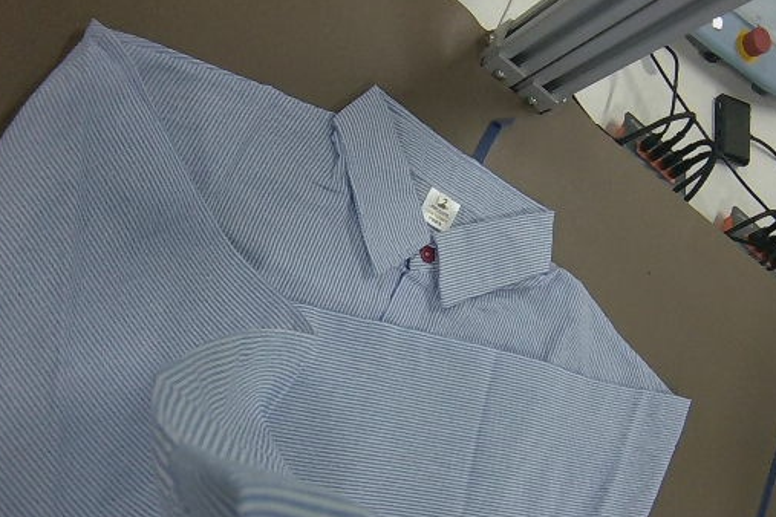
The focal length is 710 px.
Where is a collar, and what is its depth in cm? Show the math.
Position in the image: (496, 245)
Opposite edges: (340, 153), (518, 280)
Span in pixels = √((518 − 340)² + (280 − 153)²) = 219 px
Actual span ≈ 15.8 cm
Depth = focal length × actual span / span in pixels = 710 × 15.8 / 219 = 51.2 cm
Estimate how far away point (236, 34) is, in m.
0.443
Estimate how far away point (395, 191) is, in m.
0.483
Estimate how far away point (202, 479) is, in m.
0.208
